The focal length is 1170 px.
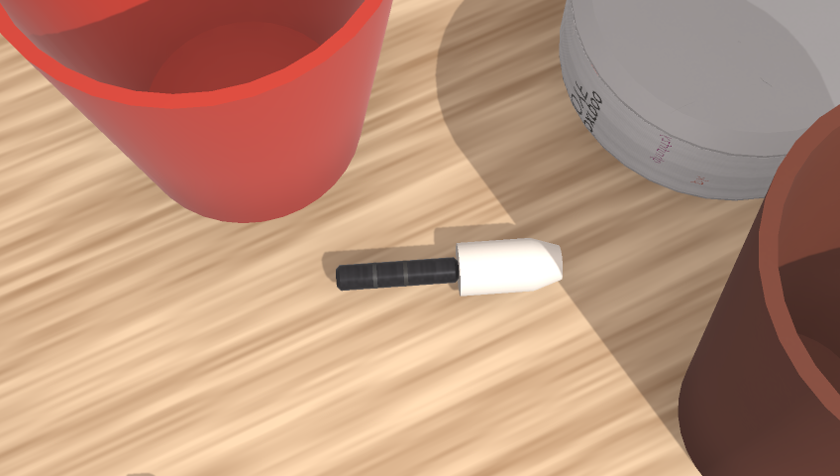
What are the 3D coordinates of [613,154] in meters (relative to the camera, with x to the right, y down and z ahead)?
(0.050, -0.021, 0.300)

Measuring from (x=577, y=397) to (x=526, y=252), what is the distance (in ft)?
0.122

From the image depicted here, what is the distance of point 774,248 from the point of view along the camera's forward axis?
18.2 cm

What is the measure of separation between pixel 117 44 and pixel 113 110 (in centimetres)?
7.5

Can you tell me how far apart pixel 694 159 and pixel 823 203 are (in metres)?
0.058

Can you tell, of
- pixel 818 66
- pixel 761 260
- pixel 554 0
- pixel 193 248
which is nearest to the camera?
pixel 761 260

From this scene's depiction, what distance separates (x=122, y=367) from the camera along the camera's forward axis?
28.5 cm

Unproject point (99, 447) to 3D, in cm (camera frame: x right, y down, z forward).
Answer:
(-7.6, 5.0, 27.8)

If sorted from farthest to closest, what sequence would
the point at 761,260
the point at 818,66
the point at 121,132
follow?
the point at 818,66
the point at 121,132
the point at 761,260

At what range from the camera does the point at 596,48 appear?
27.9 cm

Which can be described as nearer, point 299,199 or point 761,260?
point 761,260

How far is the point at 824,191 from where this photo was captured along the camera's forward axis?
0.217 metres

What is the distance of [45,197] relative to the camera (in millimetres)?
301

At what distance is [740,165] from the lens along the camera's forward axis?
277 mm

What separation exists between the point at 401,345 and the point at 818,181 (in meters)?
0.114

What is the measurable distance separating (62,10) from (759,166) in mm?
164

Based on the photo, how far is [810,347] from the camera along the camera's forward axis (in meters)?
0.283

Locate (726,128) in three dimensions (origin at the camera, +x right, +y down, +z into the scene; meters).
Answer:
(0.071, -0.025, 0.270)

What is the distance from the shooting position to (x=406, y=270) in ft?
0.931

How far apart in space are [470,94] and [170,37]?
0.080 meters

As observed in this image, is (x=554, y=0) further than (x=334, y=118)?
Yes

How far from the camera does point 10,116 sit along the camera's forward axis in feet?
1.013

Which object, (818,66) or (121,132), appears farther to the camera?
(818,66)
